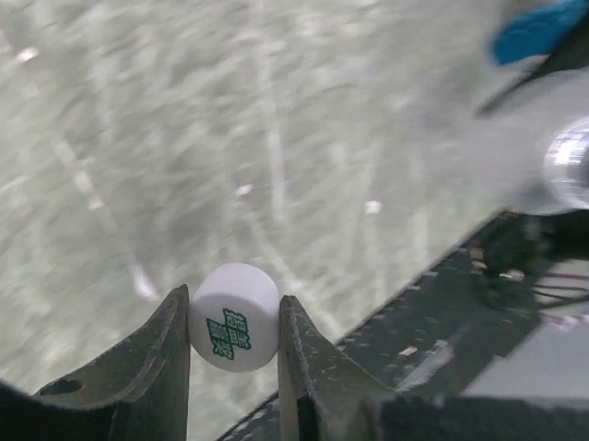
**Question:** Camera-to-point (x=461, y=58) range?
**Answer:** 0.400m

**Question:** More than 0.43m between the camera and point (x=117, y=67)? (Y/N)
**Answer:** N

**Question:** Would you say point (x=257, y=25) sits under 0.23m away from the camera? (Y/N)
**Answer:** N

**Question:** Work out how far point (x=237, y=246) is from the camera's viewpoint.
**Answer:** 0.301m

